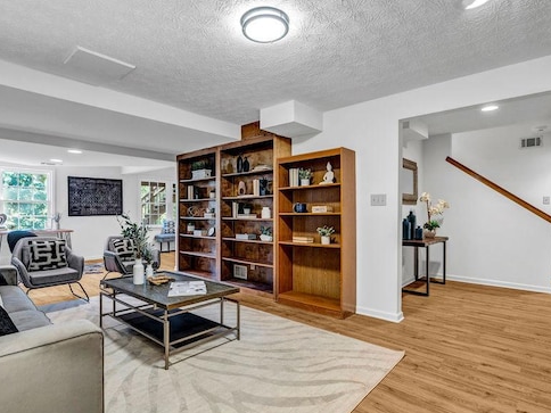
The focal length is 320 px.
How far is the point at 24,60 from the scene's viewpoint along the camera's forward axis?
2.53 m

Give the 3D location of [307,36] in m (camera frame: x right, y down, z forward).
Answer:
(0.22, -1.19, 2.32)

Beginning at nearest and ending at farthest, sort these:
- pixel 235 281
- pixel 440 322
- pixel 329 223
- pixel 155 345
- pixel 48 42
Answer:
1. pixel 48 42
2. pixel 155 345
3. pixel 440 322
4. pixel 329 223
5. pixel 235 281

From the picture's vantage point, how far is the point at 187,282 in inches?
118

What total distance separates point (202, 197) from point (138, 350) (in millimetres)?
3329

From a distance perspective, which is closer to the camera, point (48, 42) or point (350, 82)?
point (48, 42)

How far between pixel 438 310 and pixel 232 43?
3.53m

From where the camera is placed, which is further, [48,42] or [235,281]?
[235,281]

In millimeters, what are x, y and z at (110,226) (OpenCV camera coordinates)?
(-3994, 505, 7678)

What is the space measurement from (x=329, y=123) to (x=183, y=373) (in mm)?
3099

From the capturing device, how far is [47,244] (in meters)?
3.98

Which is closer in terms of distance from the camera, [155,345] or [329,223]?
[155,345]

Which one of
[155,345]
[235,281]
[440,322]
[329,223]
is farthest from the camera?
[235,281]

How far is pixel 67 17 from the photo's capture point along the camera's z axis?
2027 millimetres

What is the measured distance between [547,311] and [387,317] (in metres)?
1.92

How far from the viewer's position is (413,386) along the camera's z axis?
7.10ft

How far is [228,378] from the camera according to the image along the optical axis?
2.20 metres

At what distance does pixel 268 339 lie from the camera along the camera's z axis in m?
2.86

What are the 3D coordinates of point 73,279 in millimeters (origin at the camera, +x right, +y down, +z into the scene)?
(-2466, 892, 3822)

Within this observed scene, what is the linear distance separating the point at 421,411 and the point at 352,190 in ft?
7.47

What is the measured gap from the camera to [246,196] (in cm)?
451

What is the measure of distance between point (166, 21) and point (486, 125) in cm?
468

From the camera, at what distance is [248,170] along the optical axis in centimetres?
471
